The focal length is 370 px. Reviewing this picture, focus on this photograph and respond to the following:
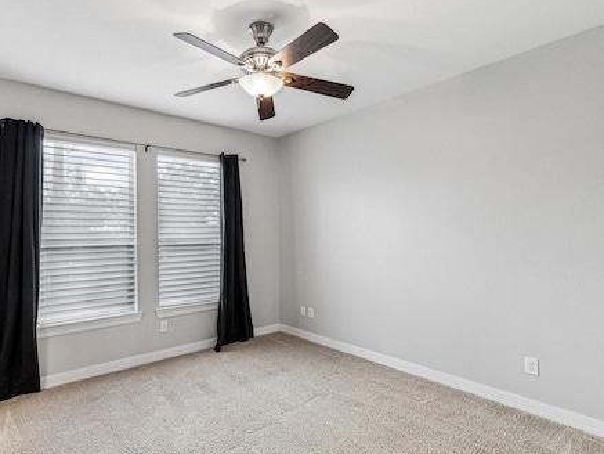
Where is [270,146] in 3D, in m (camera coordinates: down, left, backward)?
(-1.07, 0.46, -4.96)

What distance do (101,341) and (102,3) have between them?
2826 millimetres

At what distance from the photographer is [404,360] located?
3700 mm

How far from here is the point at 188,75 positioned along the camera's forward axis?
3.00 metres

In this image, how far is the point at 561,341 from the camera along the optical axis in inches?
111

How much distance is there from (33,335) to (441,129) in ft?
12.9

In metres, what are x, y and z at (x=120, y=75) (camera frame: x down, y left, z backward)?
(-1.24, 1.50, -2.94)

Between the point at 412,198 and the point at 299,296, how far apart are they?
6.32 ft

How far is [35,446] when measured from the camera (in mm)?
2177

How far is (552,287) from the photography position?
9.37ft

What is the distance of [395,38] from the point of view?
265cm

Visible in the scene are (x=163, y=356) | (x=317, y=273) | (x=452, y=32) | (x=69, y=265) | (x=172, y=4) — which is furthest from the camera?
(x=317, y=273)

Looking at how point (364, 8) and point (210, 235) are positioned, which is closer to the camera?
point (364, 8)

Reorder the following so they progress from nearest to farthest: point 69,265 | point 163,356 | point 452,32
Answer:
point 452,32 < point 69,265 < point 163,356

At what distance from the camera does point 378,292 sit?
392 centimetres

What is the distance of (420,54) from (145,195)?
2.80 metres

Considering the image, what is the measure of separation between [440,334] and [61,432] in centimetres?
309

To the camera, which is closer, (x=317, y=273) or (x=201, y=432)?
(x=201, y=432)

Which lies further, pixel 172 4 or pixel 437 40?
pixel 437 40

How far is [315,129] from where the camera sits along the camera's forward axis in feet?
15.0

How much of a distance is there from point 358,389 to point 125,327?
90.5 inches

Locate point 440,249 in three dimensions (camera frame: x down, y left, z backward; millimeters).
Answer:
(209, -1205, -3465)

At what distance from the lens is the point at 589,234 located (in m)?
2.71
